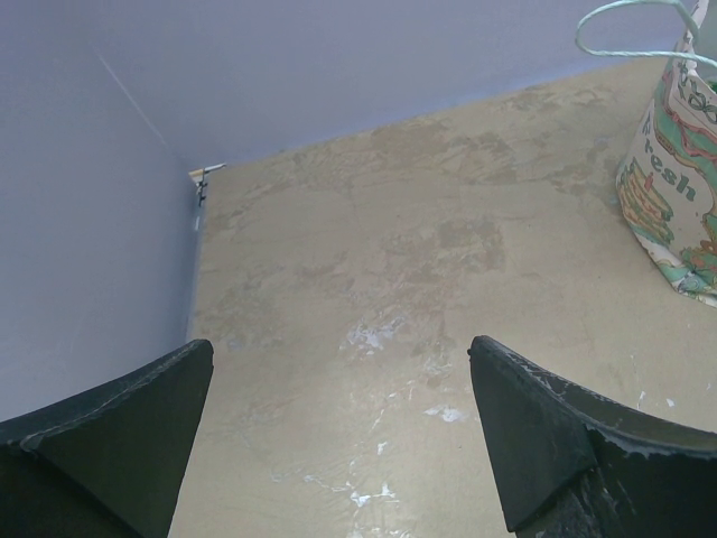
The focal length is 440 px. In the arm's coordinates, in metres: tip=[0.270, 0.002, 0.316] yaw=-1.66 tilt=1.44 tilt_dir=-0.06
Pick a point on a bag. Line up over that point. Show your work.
Bag: pixel (666, 179)
Going straight down, the gripper lands at: (427, 487)
Gap right in the picture ≈ 0.232 m
Gap up in the picture ≈ 0.206 m
Picture right, in the arm's axes = (cos(yaw), sin(yaw)) = (cos(-1.66), sin(-1.66)) = (-0.089, -0.996)
Picture up, in the arm's axes = (-sin(yaw), cos(yaw)) = (0.996, -0.089)
Move = gap right * picture right + gap up * picture up = 0.232 * (-0.089, -0.996) + 0.206 * (0.996, -0.089) = (0.185, -0.249) m
Goal = tip + move = (0.270, 0.002) + (0.185, -0.249) = (0.455, -0.247) m
Distance to move = sqrt(0.185^2 + (-0.249)^2) = 0.310 m
Lined up to begin with (within 0.02 m)? 0.310 >= 0.02, so no
